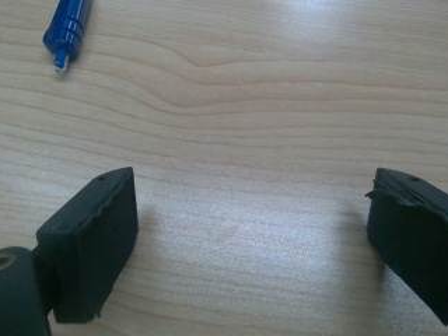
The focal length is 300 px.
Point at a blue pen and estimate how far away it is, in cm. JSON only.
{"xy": [62, 38], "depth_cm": 13.6}
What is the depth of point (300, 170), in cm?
11.4
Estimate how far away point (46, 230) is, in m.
0.058
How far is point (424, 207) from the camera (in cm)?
6.8
